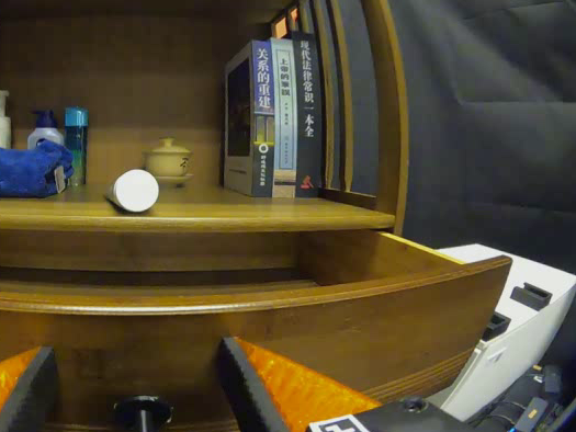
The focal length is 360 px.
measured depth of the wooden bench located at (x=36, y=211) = 10.4 inches
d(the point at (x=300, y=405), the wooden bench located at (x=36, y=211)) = 11.5 inches
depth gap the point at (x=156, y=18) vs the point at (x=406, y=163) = 7.4 inches
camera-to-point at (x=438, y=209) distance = 51.5 inches
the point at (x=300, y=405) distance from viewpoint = 4.1 inches
